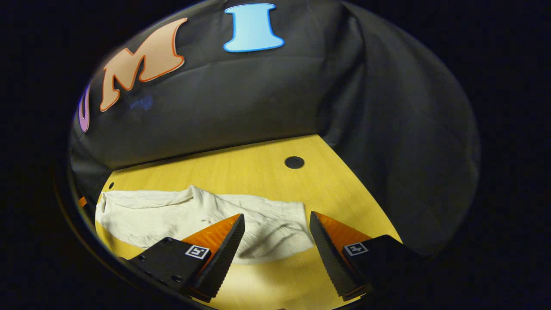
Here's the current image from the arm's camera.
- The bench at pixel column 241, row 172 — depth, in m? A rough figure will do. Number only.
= 0.35
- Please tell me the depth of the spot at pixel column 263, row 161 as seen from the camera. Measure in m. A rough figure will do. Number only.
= 0.39
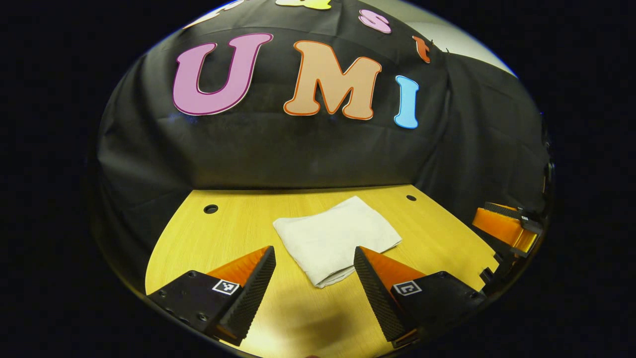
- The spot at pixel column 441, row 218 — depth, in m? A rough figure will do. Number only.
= 0.52
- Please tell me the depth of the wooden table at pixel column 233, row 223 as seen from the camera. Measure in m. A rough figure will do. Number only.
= 0.41
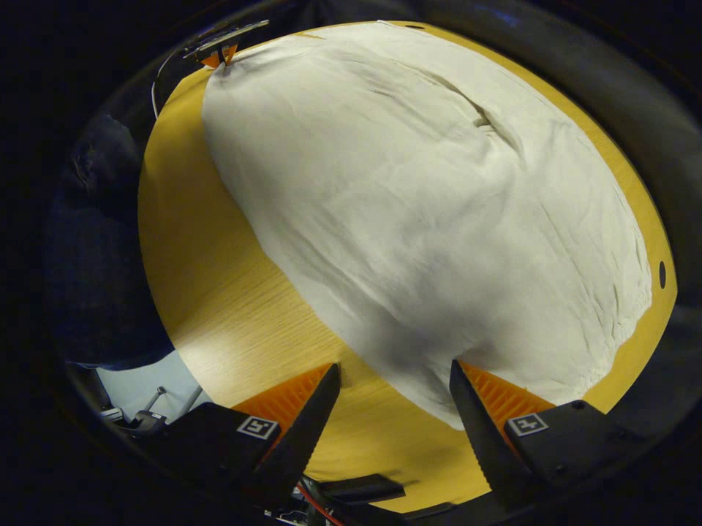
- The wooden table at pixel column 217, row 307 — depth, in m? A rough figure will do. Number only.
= 0.16
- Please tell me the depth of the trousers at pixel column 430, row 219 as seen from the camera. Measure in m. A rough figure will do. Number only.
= 0.14
